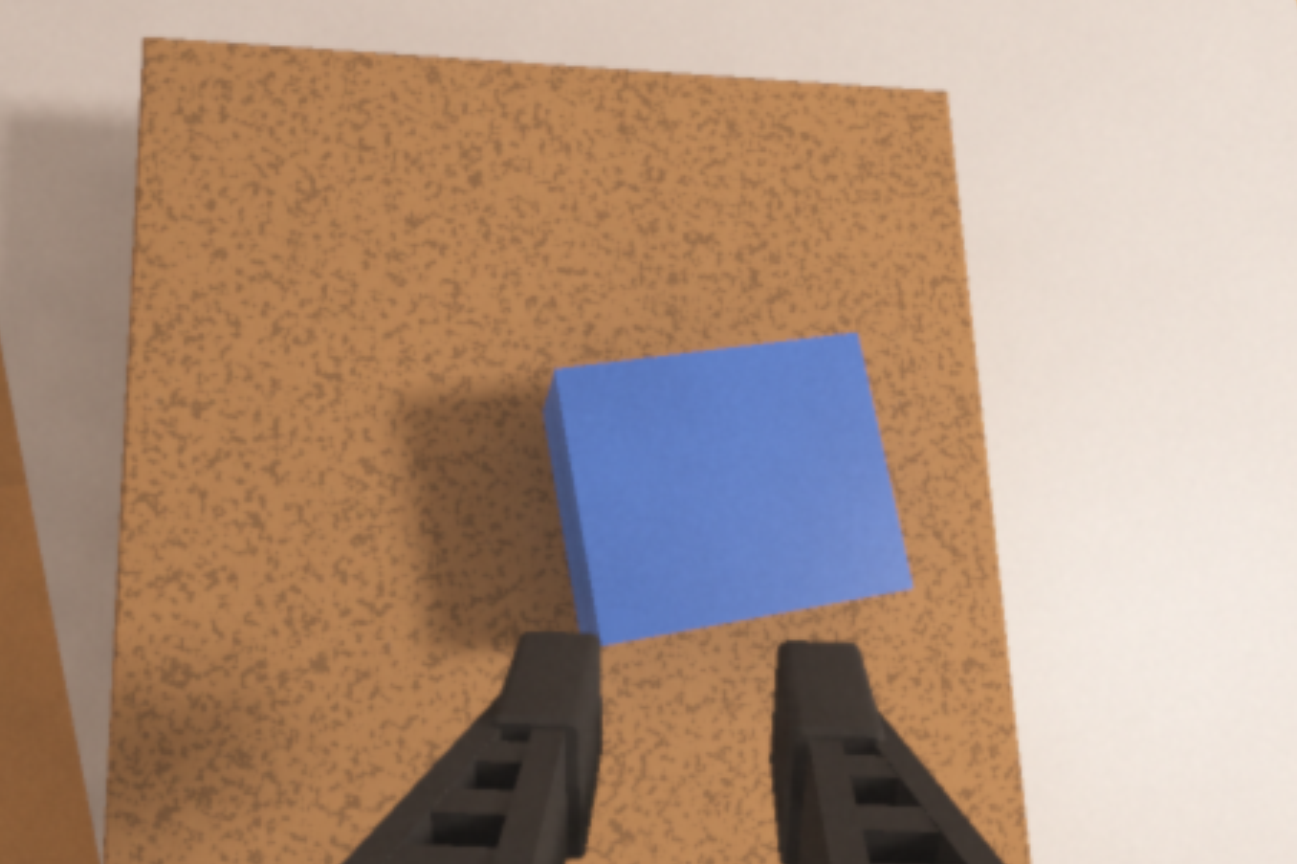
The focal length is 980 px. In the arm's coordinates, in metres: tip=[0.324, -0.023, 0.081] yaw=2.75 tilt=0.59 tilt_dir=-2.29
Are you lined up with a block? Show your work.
Block: pixel (721, 486)
Where the gripper would land: (603, 687)
Error right in the picture ~ 0.012 m
Error up in the picture ~ 0.029 m
Picture right, in the arm's axes = (cos(yaw), sin(yaw)) = (cos(2.75), sin(2.75)) = (-0.924, 0.382)
Picture up, in the arm's axes = (-sin(yaw), cos(yaw)) = (-0.382, -0.924)
Move = error right * picture right + error up * picture up = 0.012 * (-0.924, 0.382) + 0.029 * (-0.382, -0.924) = (-0.022, -0.022) m
New position = tip + move = (0.324, -0.023) + (-0.022, -0.022) = (0.302, -0.045) m
Distance to move = sqrt((-0.022)**2 + (-0.022)**2) = 0.031 m
Lined up (within 0.02 m)? 0.031 >= 0.02, so no
